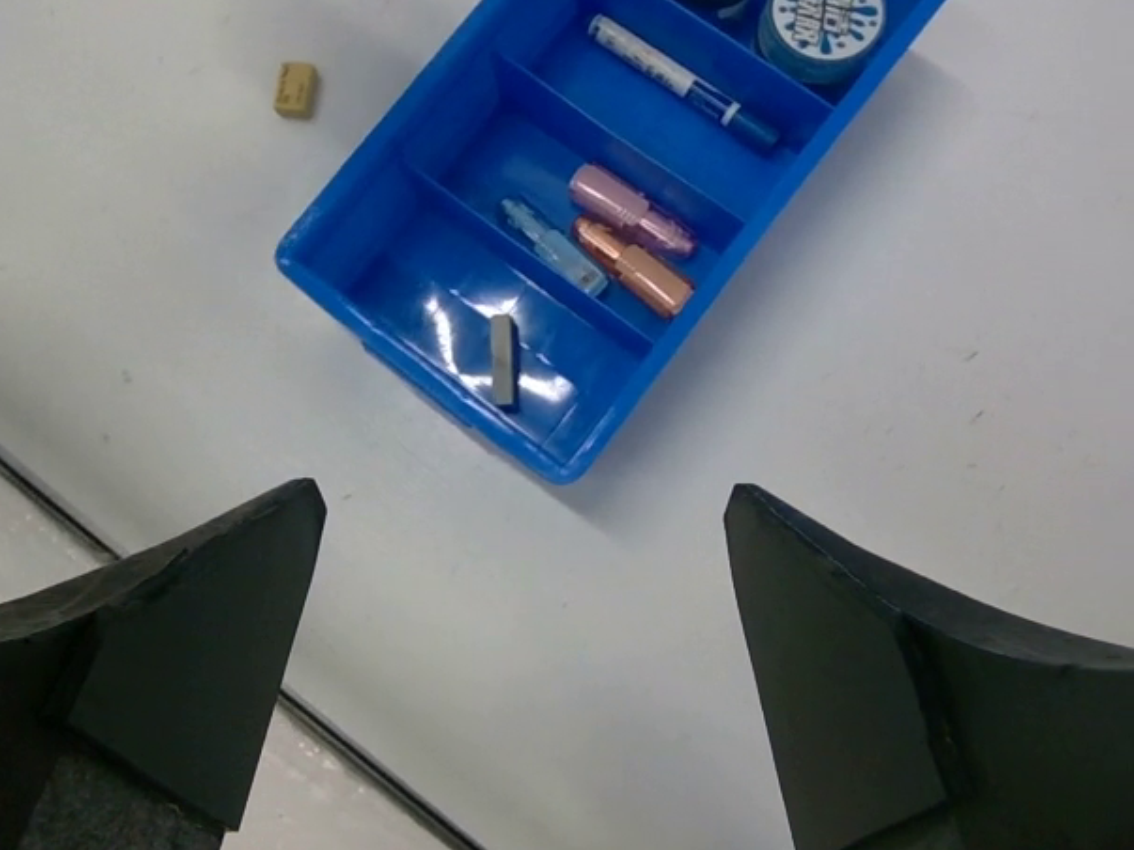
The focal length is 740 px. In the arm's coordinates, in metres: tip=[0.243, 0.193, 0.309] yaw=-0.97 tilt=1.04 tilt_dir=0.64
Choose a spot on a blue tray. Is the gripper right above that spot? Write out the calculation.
Blue tray: pixel (401, 249)
Spot straight below the gripper: (576, 522)
Error right in the picture ~ -0.108 m
Error up in the picture ~ 0.168 m
Picture right, in the arm's axes = (cos(yaw), sin(yaw)) = (cos(-0.97), sin(-0.97)) = (0.565, -0.825)
Picture up, in the arm's axes = (-sin(yaw), cos(yaw)) = (0.825, 0.565)
Move = error right * picture right + error up * picture up = -0.108 * (0.565, -0.825) + 0.168 * (0.825, 0.565) = (0.078, 0.184) m
Goal = tip + move = (0.243, 0.193) + (0.078, 0.184) = (0.321, 0.377) m
Length of the move = sqrt(0.078**2 + 0.184**2) = 0.200 m
Lined up (within 0.02 m)? 0.200 >= 0.02, so no
